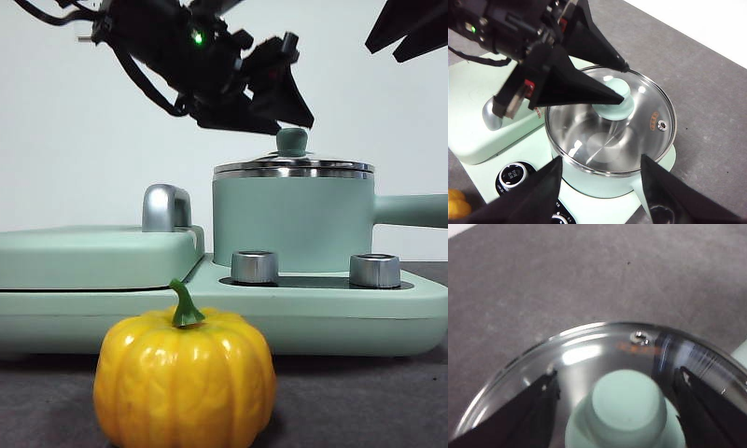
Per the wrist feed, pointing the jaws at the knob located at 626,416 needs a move down.
